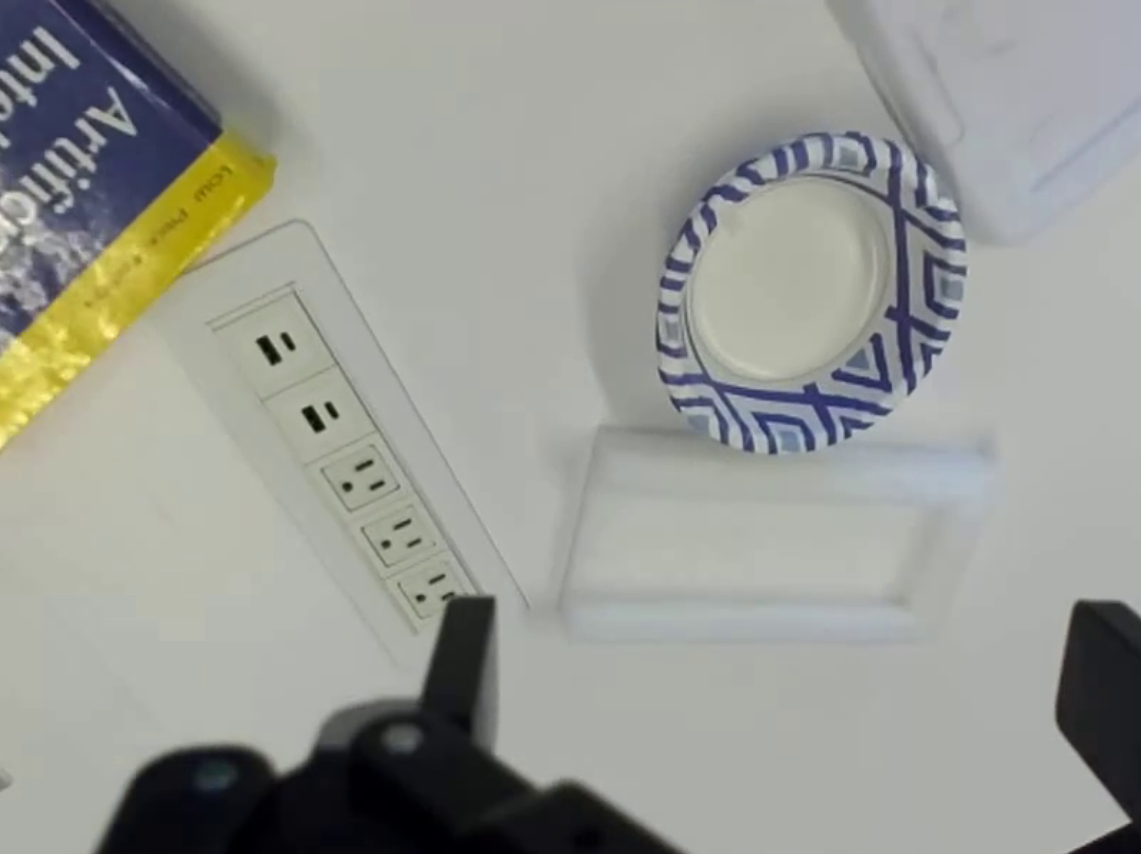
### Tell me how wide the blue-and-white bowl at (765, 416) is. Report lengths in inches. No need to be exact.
roughly 6 in

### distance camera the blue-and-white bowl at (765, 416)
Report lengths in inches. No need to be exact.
roughly 20 in

